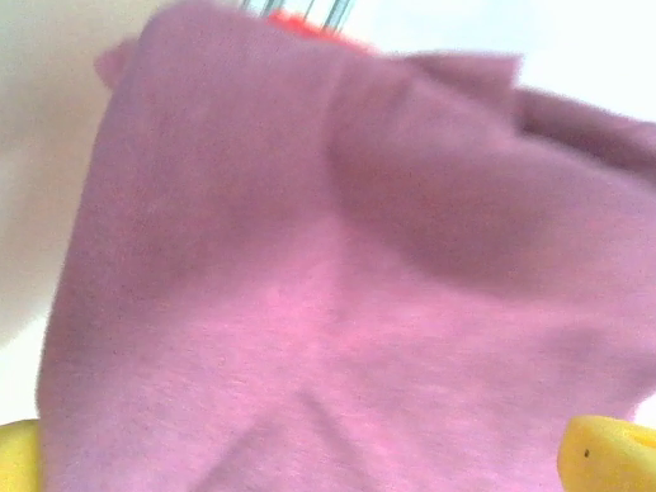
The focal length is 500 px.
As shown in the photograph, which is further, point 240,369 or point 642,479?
point 240,369

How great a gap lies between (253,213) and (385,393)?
0.05 m

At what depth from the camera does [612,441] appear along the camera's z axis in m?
0.08

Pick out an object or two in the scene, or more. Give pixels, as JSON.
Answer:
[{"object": "mauve t-shirt", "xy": [338, 335]}]

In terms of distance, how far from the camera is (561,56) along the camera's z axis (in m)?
0.23

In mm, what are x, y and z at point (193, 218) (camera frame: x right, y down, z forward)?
(-27, -5, 98)

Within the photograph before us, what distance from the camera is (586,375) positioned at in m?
0.13

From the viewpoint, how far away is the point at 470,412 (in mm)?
124

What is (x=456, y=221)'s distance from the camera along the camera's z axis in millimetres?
116

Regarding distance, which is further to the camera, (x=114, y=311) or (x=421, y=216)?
(x=421, y=216)

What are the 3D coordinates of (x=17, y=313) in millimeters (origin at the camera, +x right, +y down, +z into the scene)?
(-111, 24, 170)

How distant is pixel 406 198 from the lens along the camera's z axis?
0.11 m

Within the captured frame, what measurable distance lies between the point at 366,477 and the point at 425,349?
0.03 meters

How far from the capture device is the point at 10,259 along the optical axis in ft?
0.52

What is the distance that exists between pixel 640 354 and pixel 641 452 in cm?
5.9

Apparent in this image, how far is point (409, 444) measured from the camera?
0.12 m

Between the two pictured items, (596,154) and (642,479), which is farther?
(596,154)

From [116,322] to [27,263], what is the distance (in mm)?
98
